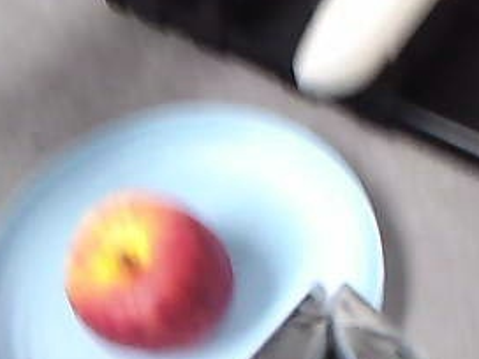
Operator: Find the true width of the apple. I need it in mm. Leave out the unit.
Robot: 73
